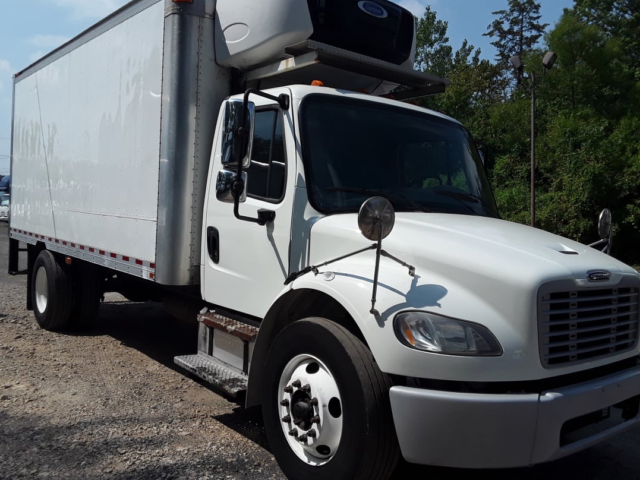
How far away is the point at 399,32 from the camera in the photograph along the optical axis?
523 centimetres

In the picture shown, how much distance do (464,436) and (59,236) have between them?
229 inches

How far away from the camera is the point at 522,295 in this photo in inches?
115

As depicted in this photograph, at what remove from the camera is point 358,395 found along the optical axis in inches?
119

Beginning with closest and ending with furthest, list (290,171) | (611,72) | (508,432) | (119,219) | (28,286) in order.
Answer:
(508,432)
(290,171)
(119,219)
(28,286)
(611,72)

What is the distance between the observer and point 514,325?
2.93 metres

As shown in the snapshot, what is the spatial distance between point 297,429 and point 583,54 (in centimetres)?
2673

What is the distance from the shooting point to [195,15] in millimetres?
4879

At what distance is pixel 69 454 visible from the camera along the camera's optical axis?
3939 millimetres

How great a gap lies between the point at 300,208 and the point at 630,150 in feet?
70.1

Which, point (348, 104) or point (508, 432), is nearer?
point (508, 432)

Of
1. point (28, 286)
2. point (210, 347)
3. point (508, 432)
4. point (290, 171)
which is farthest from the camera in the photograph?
point (28, 286)

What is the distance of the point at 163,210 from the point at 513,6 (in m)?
55.4

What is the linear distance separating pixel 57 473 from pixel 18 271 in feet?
20.0

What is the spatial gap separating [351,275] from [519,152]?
81.2 ft

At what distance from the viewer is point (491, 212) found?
4580 mm

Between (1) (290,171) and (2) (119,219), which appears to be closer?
(1) (290,171)

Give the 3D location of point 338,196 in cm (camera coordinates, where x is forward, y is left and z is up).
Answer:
(395, -12, 29)

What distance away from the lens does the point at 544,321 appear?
9.76ft

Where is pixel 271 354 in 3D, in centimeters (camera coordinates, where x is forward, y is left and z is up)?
(369, 30, -71)

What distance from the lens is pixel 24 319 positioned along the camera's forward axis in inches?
322

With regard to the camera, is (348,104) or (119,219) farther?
(119,219)

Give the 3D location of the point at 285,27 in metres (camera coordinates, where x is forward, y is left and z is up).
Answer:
(4.49, 0.26, 1.61)
